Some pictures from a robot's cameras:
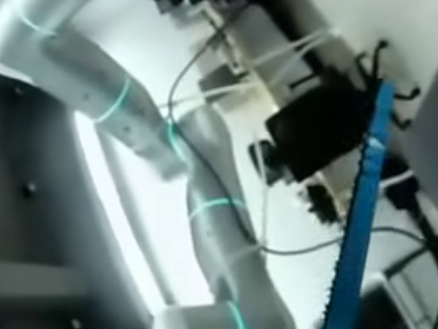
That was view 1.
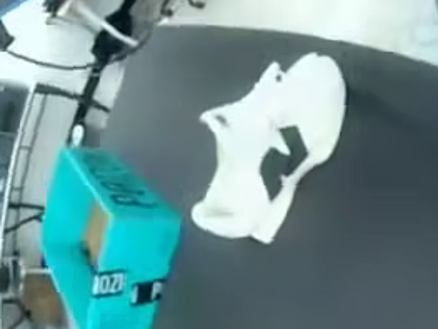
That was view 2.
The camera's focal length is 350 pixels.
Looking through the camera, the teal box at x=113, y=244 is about 57cm away.
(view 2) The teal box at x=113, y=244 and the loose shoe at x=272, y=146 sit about 32cm from each other.
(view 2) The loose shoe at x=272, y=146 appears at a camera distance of 45cm.
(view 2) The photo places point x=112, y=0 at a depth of 300cm.
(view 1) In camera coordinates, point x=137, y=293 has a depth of 300cm.
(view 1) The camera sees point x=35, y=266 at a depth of 255cm.
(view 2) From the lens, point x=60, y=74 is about 290cm away.
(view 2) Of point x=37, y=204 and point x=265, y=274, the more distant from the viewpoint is point x=37, y=204.
